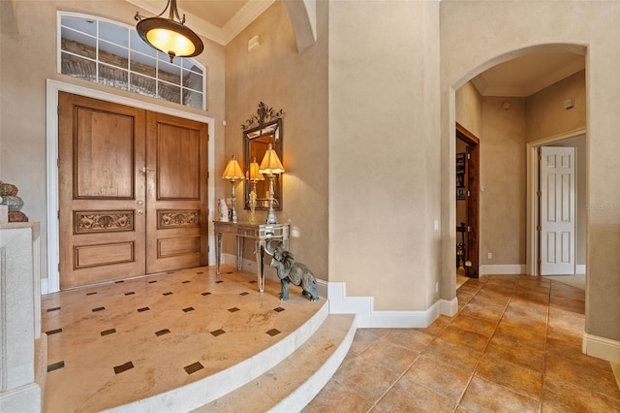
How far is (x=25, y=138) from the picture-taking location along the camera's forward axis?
9.77 feet

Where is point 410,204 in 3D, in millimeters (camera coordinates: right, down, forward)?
(1082, -26, 2793)

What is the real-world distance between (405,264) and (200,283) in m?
2.64

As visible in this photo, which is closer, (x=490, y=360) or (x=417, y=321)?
(x=490, y=360)

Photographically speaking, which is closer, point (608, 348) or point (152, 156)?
point (608, 348)

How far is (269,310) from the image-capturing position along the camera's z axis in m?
2.61

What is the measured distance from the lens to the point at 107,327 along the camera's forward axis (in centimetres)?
224

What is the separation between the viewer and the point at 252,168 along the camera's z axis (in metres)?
3.99

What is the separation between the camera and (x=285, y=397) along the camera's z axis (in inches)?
63.7

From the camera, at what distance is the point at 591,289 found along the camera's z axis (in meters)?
2.36

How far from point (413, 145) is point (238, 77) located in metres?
3.26

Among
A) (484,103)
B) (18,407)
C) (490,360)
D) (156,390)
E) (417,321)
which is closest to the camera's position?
(18,407)

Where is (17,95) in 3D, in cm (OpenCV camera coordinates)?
(-331, -126, 293)

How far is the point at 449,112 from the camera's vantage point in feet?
10.4

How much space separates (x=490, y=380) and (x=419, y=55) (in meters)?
3.08

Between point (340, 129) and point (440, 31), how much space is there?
1868 mm

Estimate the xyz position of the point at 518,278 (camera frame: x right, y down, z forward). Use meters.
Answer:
(3.83, 1.32, 4.75)

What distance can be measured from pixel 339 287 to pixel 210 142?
3.35 m

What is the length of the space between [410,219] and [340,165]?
3.15ft

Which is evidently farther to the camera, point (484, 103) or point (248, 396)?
point (484, 103)

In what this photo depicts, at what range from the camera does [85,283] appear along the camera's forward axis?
341cm

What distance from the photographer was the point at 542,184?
489 cm

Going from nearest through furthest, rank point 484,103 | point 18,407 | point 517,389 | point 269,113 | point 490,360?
point 18,407
point 517,389
point 490,360
point 269,113
point 484,103
